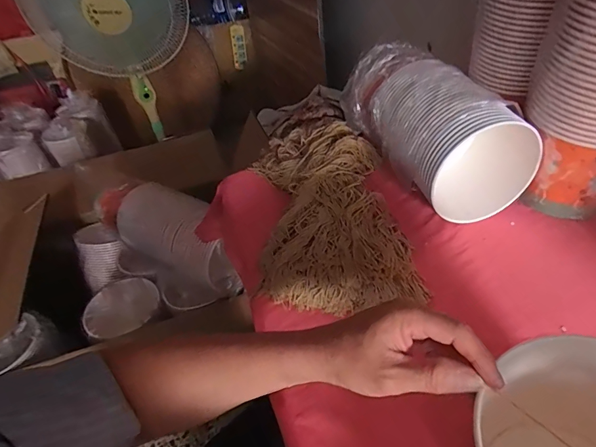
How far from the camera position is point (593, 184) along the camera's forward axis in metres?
0.51

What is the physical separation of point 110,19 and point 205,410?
1.22 m

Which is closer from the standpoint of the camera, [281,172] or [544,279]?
[544,279]

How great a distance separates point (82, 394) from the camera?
1.105 feet

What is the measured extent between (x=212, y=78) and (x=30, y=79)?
94.3cm

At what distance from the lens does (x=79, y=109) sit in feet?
5.86

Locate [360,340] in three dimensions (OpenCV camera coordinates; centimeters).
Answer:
(5.0, 9.2, 30.5)

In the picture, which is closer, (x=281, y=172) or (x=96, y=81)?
(x=281, y=172)

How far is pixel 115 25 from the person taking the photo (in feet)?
4.13

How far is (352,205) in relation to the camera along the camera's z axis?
0.55 meters

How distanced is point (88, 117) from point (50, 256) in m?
0.85

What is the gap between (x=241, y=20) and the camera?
2.11 m

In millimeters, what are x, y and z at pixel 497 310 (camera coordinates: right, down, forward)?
(257, 112, 481)

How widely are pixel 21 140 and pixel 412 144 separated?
5.550 ft

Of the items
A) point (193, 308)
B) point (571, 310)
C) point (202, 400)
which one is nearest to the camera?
point (202, 400)

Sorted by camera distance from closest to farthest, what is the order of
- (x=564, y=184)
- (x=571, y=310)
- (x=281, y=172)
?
(x=571, y=310)
(x=564, y=184)
(x=281, y=172)

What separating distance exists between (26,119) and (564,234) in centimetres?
208.9

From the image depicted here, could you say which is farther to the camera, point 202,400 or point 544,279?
point 544,279

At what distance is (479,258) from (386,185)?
7.67 inches

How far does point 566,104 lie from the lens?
45.2cm

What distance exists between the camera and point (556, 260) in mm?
512

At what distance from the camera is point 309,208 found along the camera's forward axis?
566mm

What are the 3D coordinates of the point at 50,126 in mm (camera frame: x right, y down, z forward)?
(-1024, -406, 1729)
